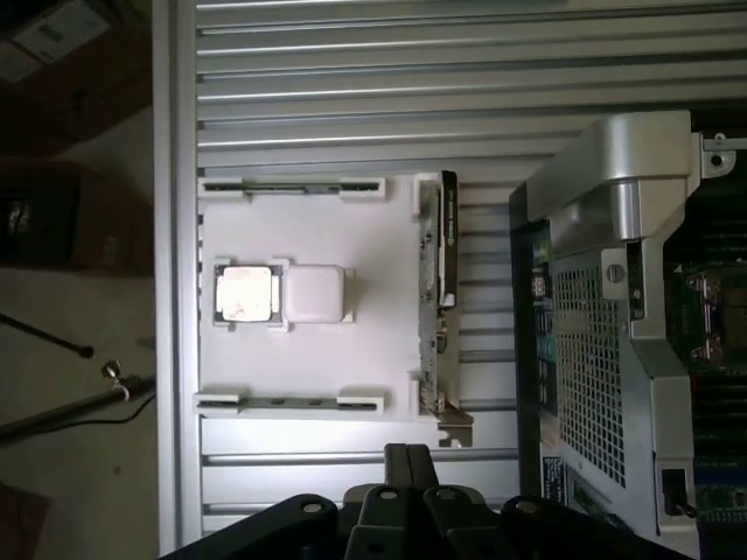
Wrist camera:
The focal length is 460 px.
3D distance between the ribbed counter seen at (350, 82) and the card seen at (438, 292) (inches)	8.1
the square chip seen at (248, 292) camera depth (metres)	0.358
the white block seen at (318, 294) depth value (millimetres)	225
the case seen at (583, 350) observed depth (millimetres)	271
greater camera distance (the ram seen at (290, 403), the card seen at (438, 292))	ram
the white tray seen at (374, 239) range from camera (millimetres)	368
